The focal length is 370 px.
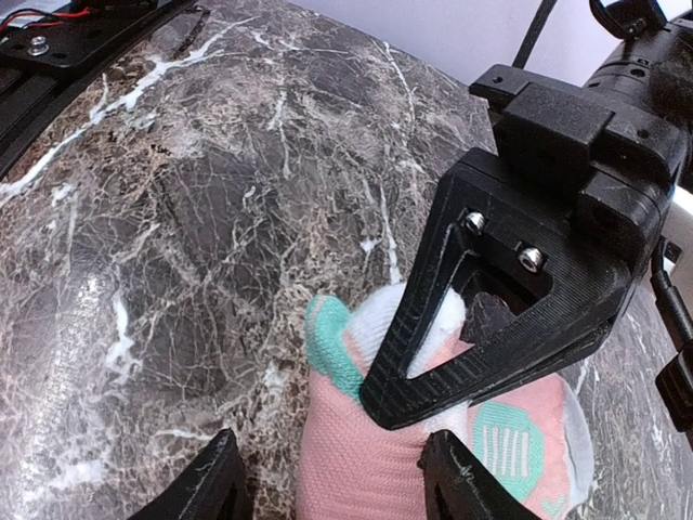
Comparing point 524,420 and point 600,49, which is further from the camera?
point 600,49

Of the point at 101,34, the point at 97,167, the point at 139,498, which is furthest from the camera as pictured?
the point at 101,34

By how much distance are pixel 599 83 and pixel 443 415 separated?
128 mm

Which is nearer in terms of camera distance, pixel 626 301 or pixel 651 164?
pixel 651 164

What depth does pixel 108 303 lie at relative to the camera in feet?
0.37

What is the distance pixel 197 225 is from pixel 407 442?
113 millimetres

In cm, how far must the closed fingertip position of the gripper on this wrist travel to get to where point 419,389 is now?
2.8

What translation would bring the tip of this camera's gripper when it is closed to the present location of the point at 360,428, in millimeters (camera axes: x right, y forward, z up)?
(7, 8, 3)

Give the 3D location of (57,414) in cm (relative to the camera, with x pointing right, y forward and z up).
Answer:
(-8.6, 8.6, -4.8)

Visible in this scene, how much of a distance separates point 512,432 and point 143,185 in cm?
19.7

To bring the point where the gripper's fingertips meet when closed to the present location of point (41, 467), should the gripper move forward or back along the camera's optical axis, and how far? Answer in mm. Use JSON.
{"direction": "back", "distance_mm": 19}

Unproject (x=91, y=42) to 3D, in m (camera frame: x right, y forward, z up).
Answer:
(-0.151, 0.167, 0.134)

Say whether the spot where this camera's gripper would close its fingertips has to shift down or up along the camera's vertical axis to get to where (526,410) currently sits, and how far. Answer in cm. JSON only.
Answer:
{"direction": "down", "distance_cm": 2.1}

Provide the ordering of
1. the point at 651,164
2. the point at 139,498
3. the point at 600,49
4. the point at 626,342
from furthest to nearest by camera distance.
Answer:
the point at 600,49, the point at 626,342, the point at 139,498, the point at 651,164

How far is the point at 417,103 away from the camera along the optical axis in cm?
29.9

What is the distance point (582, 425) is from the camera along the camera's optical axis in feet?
0.56

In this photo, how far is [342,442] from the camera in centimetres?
10.1

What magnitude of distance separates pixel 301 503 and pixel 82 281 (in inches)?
4.20

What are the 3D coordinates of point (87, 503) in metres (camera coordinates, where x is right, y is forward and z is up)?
(-0.074, 0.076, -0.072)

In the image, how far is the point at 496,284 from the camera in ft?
0.40

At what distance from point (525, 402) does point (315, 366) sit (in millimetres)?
110

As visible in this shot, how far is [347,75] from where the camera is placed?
276 millimetres

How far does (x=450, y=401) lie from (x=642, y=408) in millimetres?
262

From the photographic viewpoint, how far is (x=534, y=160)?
0.293 feet

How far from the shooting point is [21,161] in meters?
0.12

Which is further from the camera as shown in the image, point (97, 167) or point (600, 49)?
point (600, 49)

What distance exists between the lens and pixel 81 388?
94 millimetres
